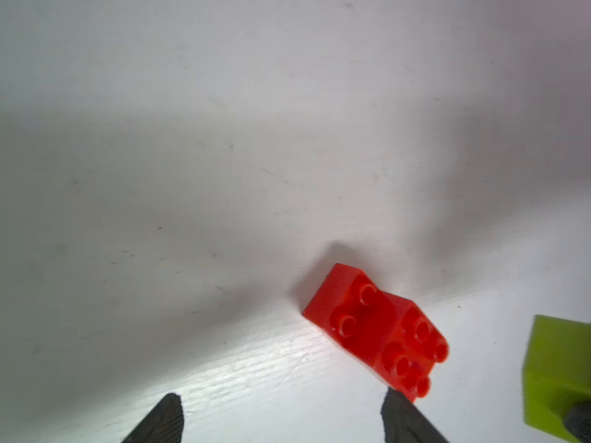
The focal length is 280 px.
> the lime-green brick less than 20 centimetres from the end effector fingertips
yes
